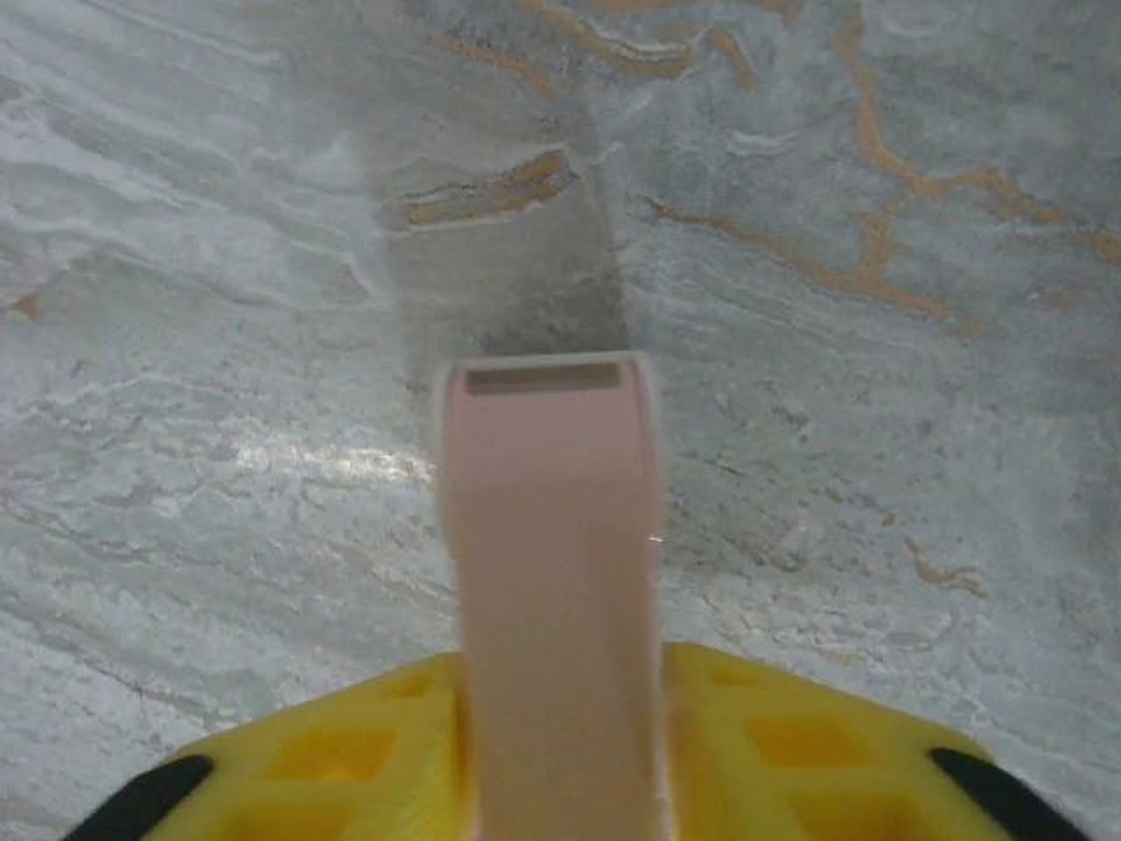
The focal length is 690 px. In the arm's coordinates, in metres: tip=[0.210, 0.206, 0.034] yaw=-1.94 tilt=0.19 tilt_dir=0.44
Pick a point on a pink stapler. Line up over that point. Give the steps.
Pink stapler: at (552, 528)
Where the gripper would land: (570, 680)
Error right in the image ~ 0.000 m
Error up in the image ~ 0.028 m
Image right, in the arm's axes = (cos(yaw), sin(yaw)) = (cos(-1.94), sin(-1.94)) = (-0.361, -0.933)
Image up, in the arm's axes = (-sin(yaw), cos(yaw)) = (0.933, -0.361)
Move = error right * image right + error up * image up = 0.000 * (-0.361, -0.933) + 0.028 * (0.933, -0.361) = (0.026, -0.010) m
Target = tip + move = (0.210, 0.206) + (0.026, -0.010) = (0.236, 0.196) m
Length of the move = sqrt(0.026**2 + (-0.010)**2) = 0.028 m
Lined up before moving (within 0.02 m)? 0.028 >= 0.02, so no
